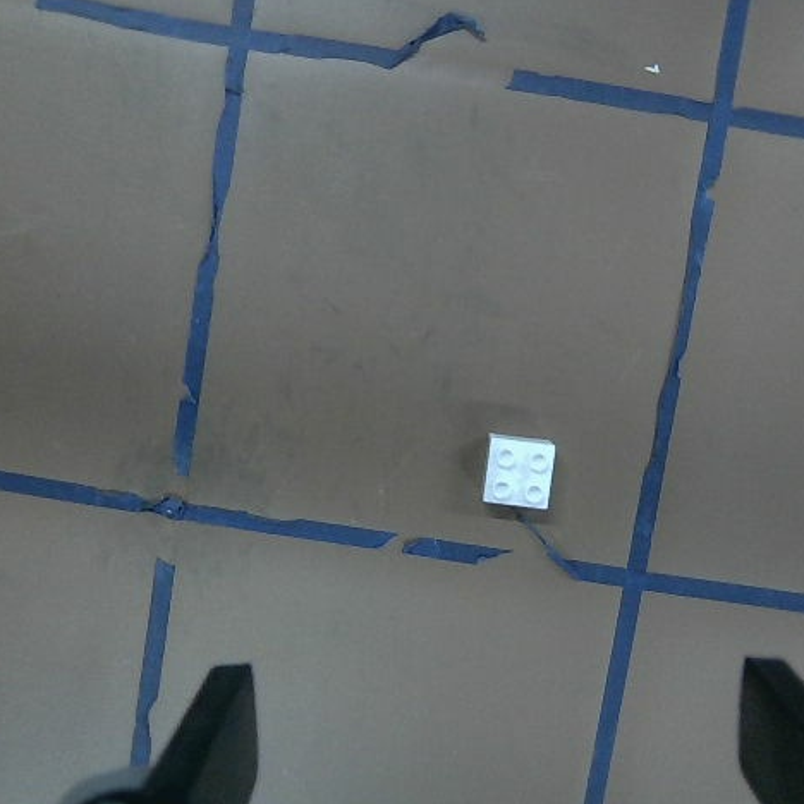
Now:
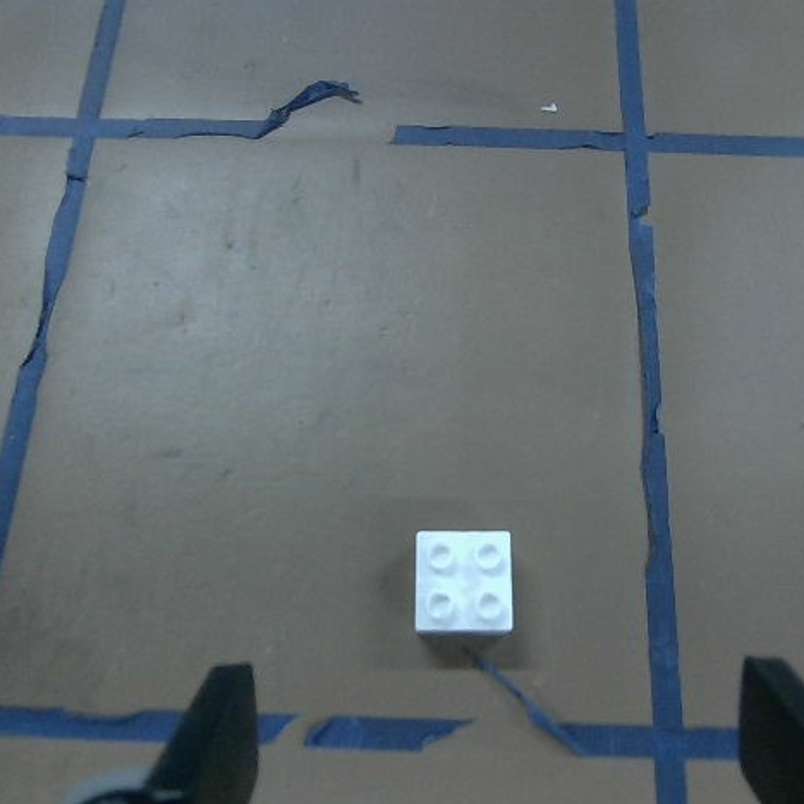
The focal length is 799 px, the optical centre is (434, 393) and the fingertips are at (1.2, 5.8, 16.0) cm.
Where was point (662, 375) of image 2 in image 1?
[690, 332]
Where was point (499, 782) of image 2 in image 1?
[522, 589]
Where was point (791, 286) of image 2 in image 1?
out of view
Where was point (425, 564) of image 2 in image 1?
[494, 461]
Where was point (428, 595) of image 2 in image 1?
[494, 481]
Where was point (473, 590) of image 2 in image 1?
[524, 481]
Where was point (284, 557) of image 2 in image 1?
[395, 432]
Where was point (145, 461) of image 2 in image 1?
[297, 351]
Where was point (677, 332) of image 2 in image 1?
[712, 299]
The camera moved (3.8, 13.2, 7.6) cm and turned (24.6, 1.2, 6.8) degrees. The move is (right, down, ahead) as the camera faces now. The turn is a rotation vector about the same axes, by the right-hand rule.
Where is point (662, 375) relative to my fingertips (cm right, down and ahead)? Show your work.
In image 1: (690, 332)
Lens distortion: small
Without the rotation = (690, 332) rotated by (-24.6, -1.2, -6.8) degrees = (696, 654)
Shift in y = 654 - 375 = 279 px
Pixels from centre = 654 - 393 = 261 px
Depth = (focal length * move down - pixels from centre * move ahead) / shift = (799 * 13.2 - 261 * 7.6) / 279 = (10546.8 - 1983.6) / 279 = 8563.2 / 279 = 30.7 cm
Right of the camera = (x - centre x) * depth / focal length = (662 - 434) * 30.7 / 799 = 8.8 cm
Down from the camera = (y - centre y) * depth / focal length = (375 - 393) * 30.7 / 799 = -0.7 cm
Offset = (right, down, depth) - fingertips = (8.8, -0.7, 30.7) - (1.2, 5.8, 16.0) = (7.6, -6.5, 14.7) cm
Between the fingers? no
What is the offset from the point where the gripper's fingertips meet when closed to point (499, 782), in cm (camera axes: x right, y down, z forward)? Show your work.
In image 1: (522, 589)
Lens distortion: small
Without the rotation = (522, 589) rotated by (-24.6, -1.2, -6.8) degrees = (575, 1008)
Shift in y = 1008 - 782 = 226 px
Pixels from centre = 1008 - 393 = 615 px
Depth = (focal length * move down - pixels from centre * move ahead) / shift = (799 * 13.2 - 615 * 7.6) / 226 = (10546.8 - 4674) / 226 = 5872.8 / 226 = 26.0 cm
Right of the camera = (x - centre x) * depth / focal length = (499 - 434) * 26.0 / 799 = 2.1 cm
Down from the camera = (y - centre y) * depth / focal length = (782 - 393) * 26.0 / 799 = 12.7 cm
Offset = (right, down, depth) - fingertips = (2.1, 12.7, 26.0) - (1.2, 5.8, 16.0) = (0.9, 6.9, 10.0) cm
Between the fingers? no
